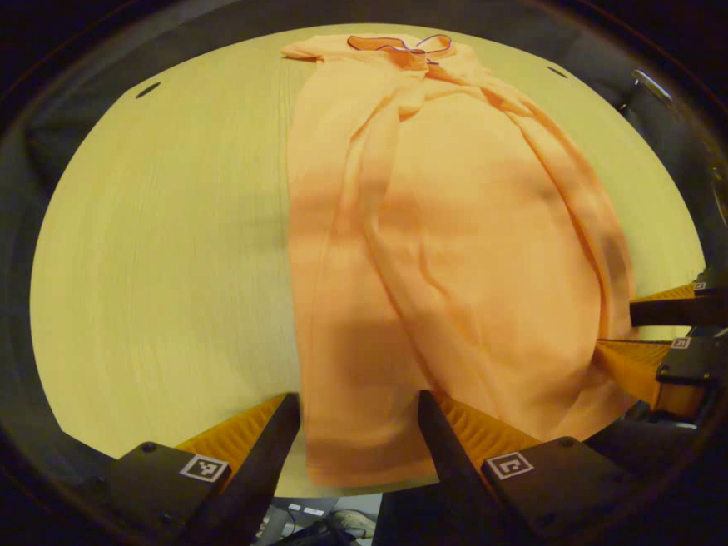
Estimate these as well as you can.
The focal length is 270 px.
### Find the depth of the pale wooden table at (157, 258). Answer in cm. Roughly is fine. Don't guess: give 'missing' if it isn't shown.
13 cm.

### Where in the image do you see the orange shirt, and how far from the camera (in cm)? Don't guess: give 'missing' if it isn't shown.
(458, 258), 14 cm

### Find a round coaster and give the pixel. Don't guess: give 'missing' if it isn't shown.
missing

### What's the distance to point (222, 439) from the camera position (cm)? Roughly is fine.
8 cm.

